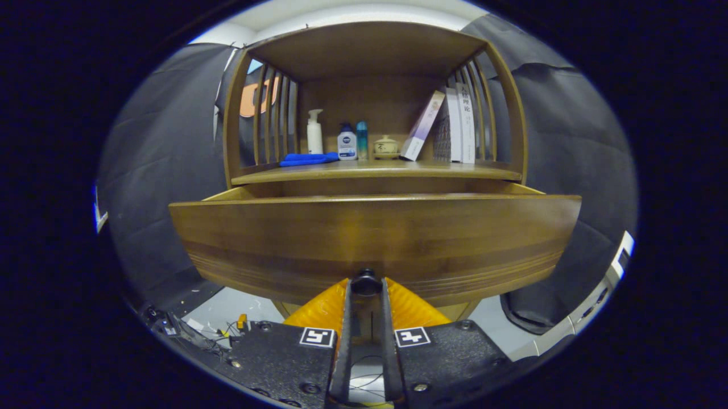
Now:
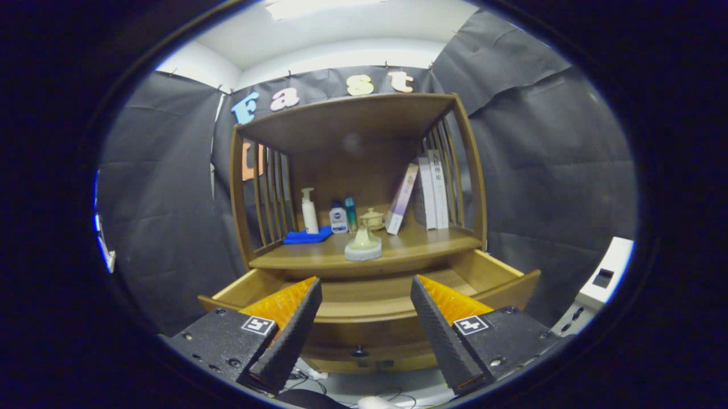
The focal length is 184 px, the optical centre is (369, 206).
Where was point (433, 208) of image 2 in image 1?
[459, 139]
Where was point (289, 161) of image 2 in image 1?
[299, 89]
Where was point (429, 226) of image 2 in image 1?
[453, 158]
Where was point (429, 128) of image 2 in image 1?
[457, 67]
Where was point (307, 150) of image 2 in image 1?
[319, 77]
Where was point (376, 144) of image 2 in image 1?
[397, 76]
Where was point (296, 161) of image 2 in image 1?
[306, 89]
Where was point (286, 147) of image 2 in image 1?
[296, 71]
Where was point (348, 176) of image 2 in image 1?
[362, 104]
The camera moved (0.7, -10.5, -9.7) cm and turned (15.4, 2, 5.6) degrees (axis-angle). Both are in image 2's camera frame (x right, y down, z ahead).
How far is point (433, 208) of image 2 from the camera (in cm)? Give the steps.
Match in image 1: (459, 139)
Lens distortion: too large to triangulate
Depth by eye ≈ 55.5 cm
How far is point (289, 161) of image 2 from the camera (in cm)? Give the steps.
Match in image 1: (299, 89)
Lens distortion: too large to triangulate
Depth by eye ≈ 70.4 cm
